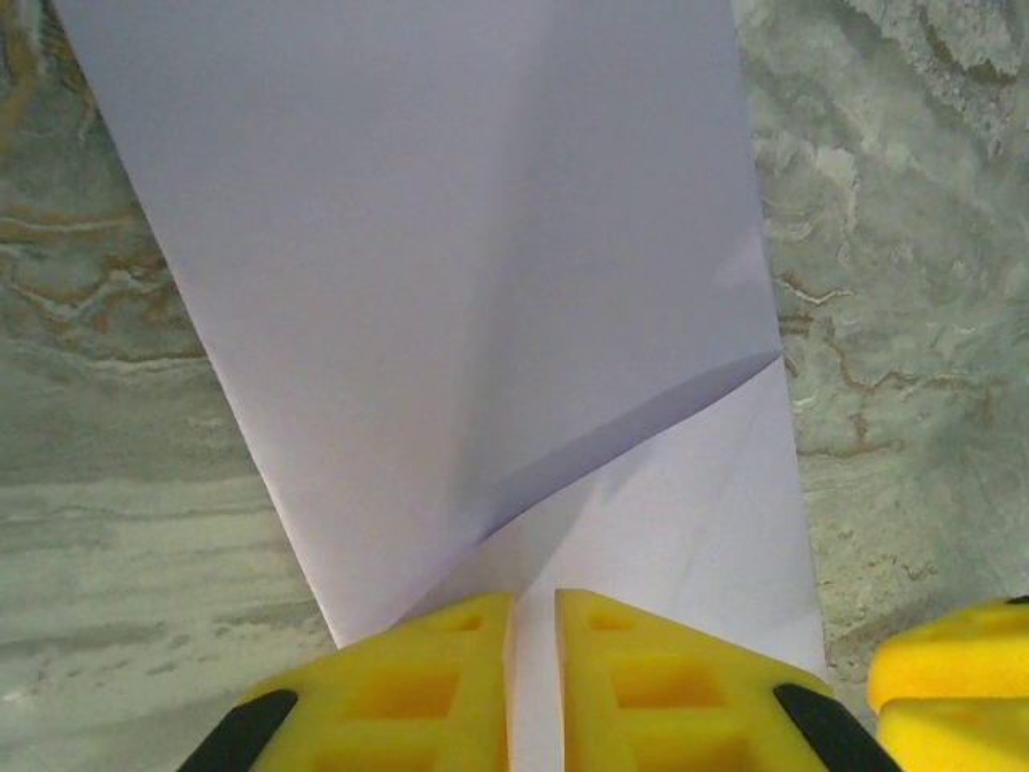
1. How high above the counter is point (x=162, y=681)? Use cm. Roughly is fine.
Relative to the counter, the height of point (x=162, y=681) is 0cm.
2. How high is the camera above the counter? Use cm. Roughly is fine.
The lens's height over the counter is 9cm.
